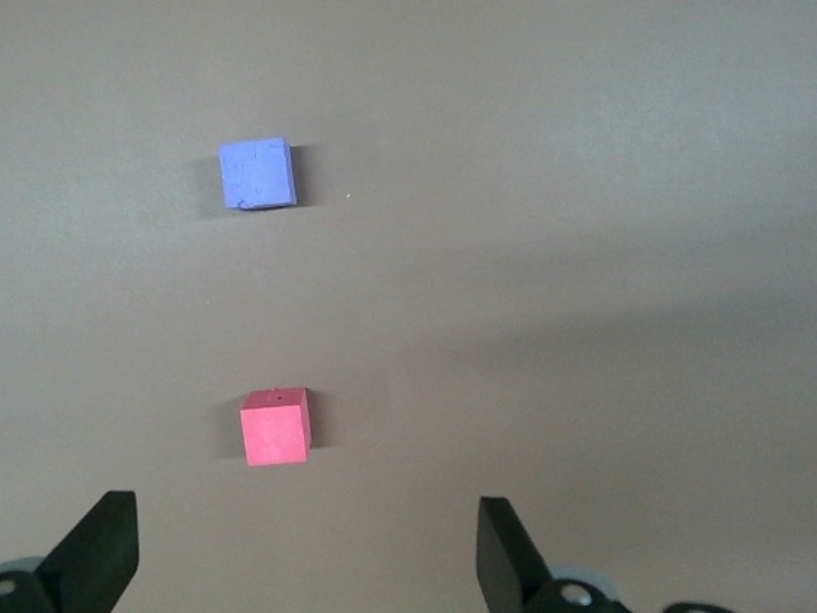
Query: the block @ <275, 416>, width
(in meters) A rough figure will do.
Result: ~0.06 meters
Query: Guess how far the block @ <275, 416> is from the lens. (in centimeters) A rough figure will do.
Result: ~56 centimeters
